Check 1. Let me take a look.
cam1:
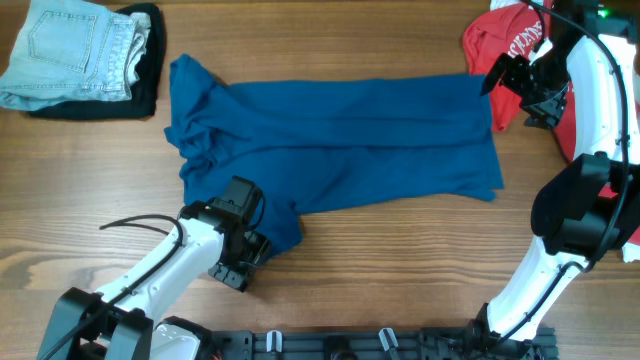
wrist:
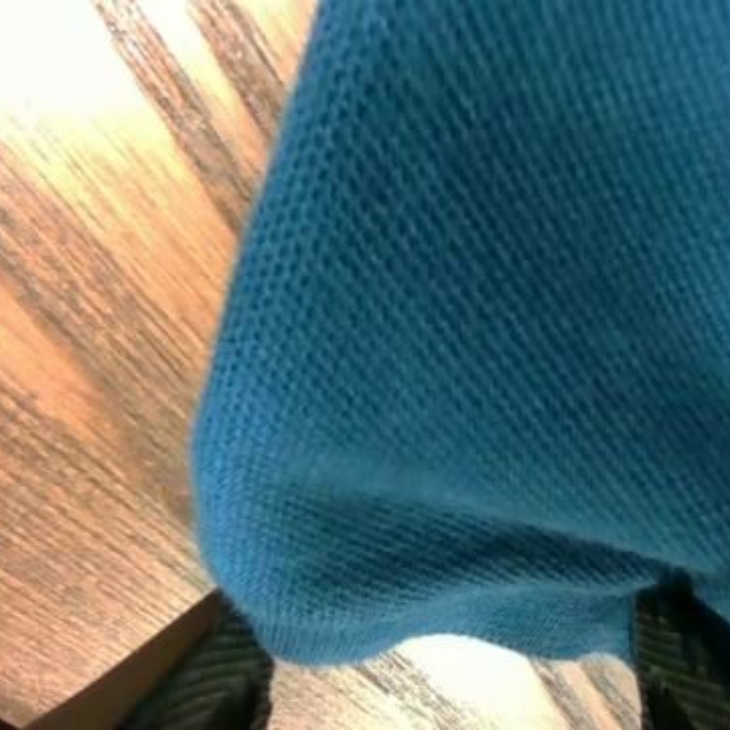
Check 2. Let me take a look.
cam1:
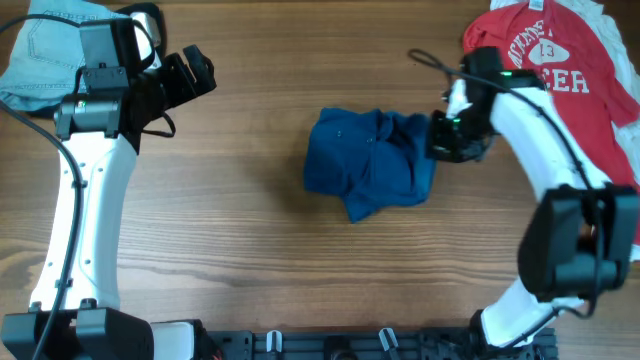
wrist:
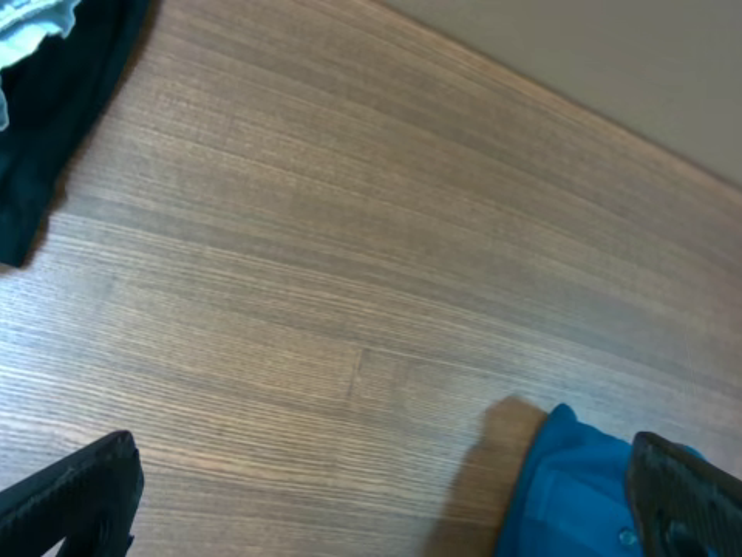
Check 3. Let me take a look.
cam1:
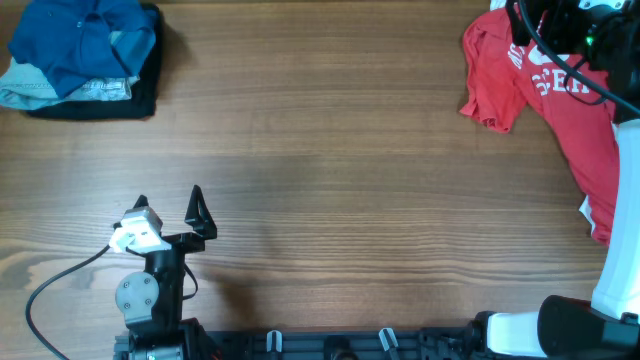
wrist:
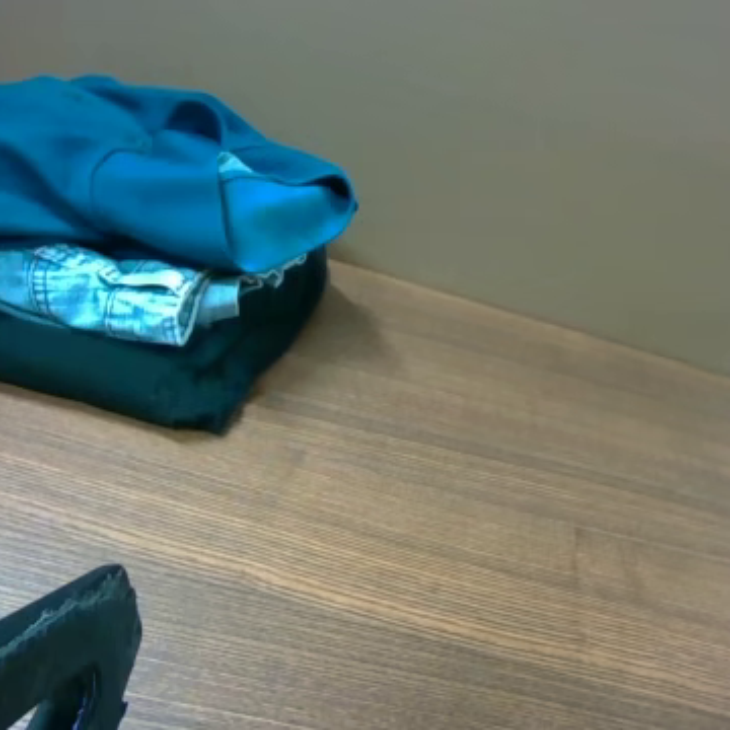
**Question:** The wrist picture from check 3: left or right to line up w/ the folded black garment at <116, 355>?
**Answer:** Hmm, left.

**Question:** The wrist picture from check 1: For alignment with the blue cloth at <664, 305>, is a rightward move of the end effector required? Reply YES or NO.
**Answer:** YES

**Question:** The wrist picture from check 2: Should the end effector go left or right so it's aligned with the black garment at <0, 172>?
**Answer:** Confirmed: left.

